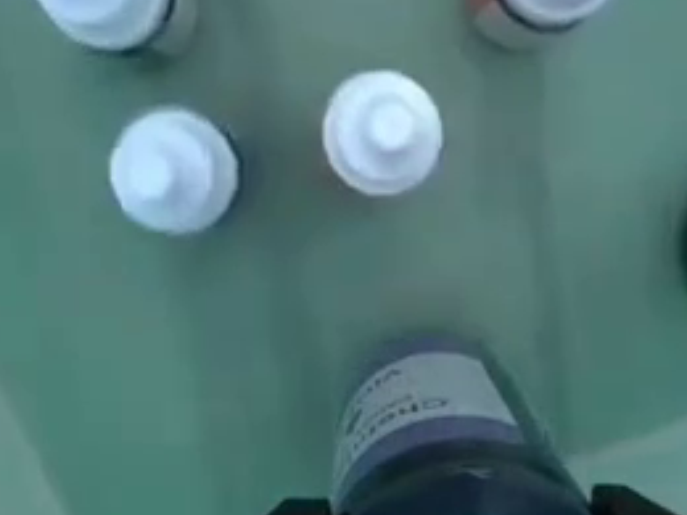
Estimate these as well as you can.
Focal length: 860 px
Query: how wide would u say the white cap at [384, 136] is
Answer in cm. Number only.
Result: 1.9
